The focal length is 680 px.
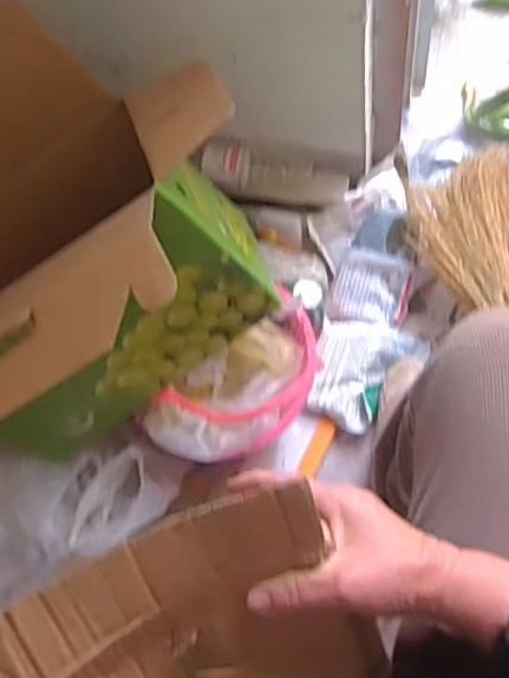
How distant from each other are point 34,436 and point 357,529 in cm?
53.1

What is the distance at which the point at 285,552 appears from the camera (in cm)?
44.7

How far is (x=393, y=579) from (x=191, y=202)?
0.432 meters

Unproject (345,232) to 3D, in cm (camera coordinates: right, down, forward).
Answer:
(14.9, -17.8, 108.0)

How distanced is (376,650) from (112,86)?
0.801 meters

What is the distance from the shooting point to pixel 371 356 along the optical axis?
1027mm

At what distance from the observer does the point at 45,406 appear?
0.876 meters

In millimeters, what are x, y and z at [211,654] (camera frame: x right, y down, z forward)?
(-21, 194, 478)

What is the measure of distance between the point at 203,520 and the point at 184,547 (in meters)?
0.023

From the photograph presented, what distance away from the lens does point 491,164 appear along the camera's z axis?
38.09 inches

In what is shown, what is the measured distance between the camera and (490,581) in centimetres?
42.7

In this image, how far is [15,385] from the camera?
601 mm

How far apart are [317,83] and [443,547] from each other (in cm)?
64.1

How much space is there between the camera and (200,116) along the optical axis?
0.651 meters

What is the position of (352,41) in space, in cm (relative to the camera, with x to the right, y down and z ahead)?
(11.9, -36.9, 78.7)

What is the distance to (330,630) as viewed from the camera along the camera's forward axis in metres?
0.476

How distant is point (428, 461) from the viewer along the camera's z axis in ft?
1.934

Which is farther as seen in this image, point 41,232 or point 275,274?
point 275,274

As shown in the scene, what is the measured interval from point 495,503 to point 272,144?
0.682m

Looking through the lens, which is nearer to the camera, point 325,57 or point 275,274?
point 325,57
